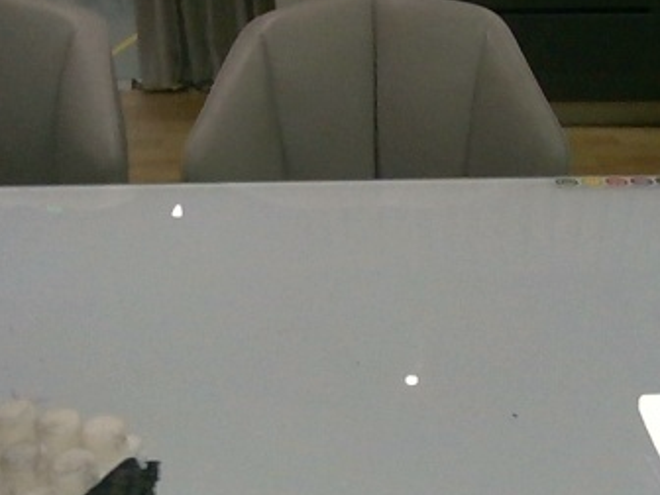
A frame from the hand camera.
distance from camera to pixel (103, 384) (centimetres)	57.2
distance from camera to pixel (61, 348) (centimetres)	61.8
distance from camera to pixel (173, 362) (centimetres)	59.4
